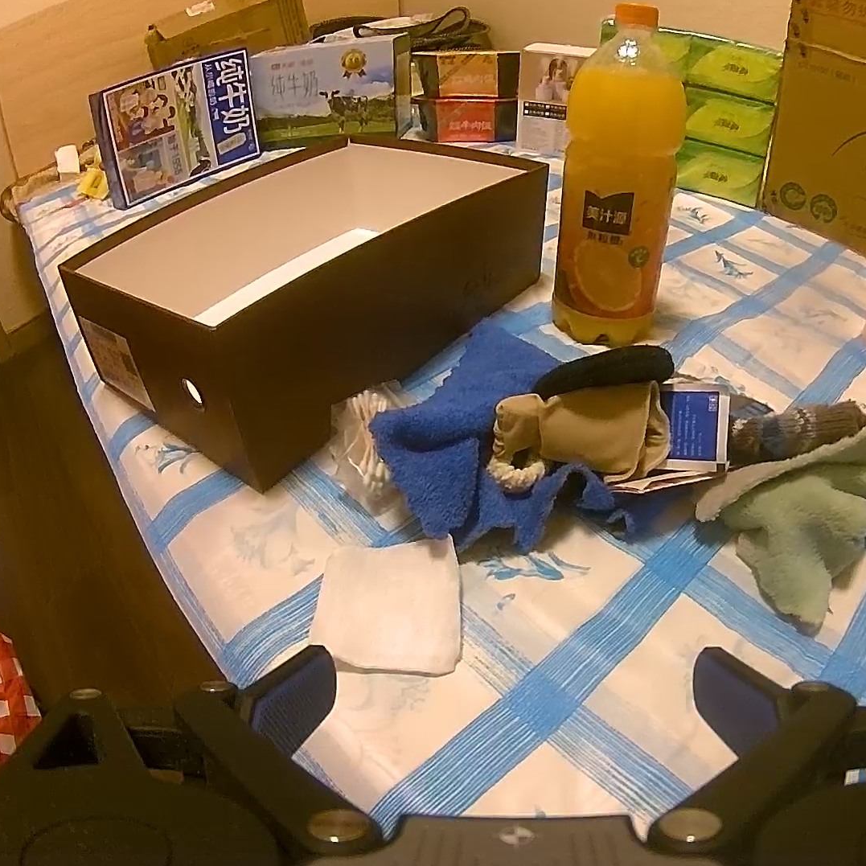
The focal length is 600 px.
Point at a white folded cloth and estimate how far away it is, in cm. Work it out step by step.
Location: (391, 609)
Endpoints: (315, 609), (461, 609)
Size in pixels = 461 - 315 = 146 px
True size ~ 7.6 cm
Depth = focal length * true size / size in pixels = 600 * 7.6 / 146 = 31.2 cm
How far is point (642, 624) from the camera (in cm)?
30.4
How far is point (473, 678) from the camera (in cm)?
28.1
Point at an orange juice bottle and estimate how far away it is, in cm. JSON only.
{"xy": [616, 184], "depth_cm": 38.1}
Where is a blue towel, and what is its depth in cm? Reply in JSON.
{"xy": [435, 448], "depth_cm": 32.9}
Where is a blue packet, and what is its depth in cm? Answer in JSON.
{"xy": [696, 424], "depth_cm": 33.1}
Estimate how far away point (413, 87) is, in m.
0.901
